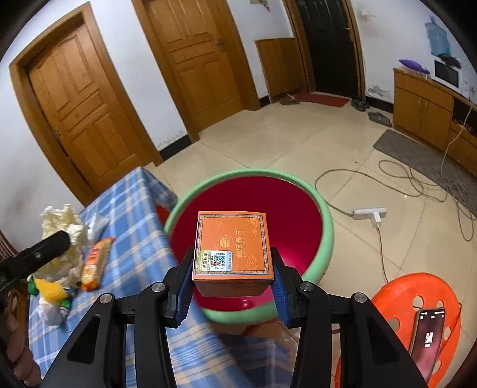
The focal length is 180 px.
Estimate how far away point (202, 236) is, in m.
0.103
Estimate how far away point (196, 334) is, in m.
0.140
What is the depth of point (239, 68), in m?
1.726
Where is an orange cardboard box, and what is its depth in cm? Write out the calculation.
Location: (232, 259)
Opposite edges: (194, 254), (270, 254)
Apparent size = 270 − 194 = 76 px
Physical size ≈ 4.2 cm
Distance from the camera = focal length × physical size ÷ apparent size = 180 × 4.2 ÷ 76 = 9.9 cm
